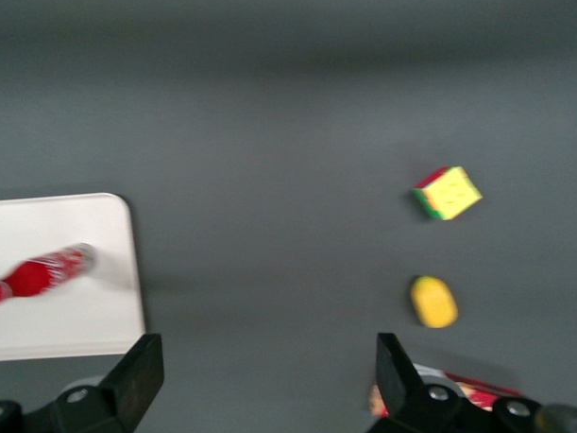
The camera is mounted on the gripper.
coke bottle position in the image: 38,271
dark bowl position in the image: Not visible.
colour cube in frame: Yes.
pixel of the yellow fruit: 433,302
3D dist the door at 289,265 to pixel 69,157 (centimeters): No door visible.
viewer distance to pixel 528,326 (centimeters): 59
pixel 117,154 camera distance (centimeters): 58
